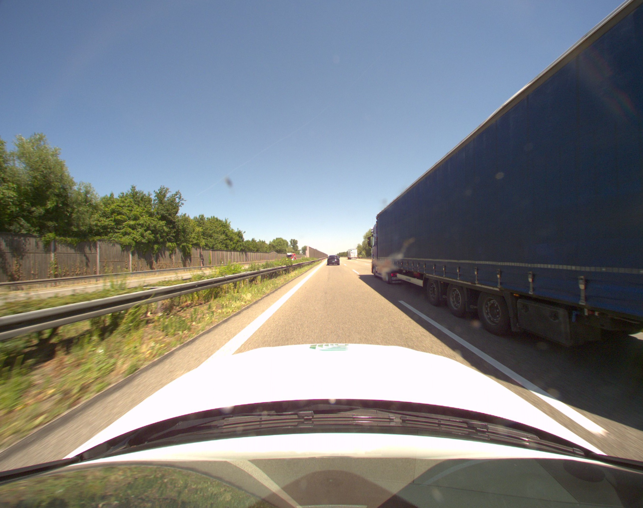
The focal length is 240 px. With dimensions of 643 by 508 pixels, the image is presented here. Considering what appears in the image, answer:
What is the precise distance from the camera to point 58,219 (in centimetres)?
2200

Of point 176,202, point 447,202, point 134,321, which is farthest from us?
point 176,202

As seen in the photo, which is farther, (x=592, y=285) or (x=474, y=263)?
(x=474, y=263)

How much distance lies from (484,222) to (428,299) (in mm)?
4026

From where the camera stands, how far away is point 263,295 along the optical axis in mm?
9406

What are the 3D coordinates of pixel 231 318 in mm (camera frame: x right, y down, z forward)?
(-2359, 1611, 5991)

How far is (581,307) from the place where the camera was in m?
3.00

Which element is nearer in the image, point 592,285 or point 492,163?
point 592,285

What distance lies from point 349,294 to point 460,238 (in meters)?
4.88

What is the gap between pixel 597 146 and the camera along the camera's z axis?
8.74ft

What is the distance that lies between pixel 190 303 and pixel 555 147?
898 centimetres

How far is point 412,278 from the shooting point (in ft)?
29.4

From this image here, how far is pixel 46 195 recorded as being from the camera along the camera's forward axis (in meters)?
20.8

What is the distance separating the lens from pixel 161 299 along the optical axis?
563 centimetres

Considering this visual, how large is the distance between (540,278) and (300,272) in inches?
746

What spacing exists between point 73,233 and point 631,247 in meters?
35.4

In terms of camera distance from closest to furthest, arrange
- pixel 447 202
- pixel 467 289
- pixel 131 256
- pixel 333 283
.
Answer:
pixel 467 289 < pixel 447 202 < pixel 333 283 < pixel 131 256

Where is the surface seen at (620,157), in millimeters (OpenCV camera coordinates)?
(3003, -959, 2451)

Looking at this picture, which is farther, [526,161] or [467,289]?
[467,289]

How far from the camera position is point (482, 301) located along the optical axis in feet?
16.2

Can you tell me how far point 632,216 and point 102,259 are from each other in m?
35.5

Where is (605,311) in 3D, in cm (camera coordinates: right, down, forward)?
(322, 67, 278)

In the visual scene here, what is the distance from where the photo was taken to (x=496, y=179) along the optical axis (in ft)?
14.1
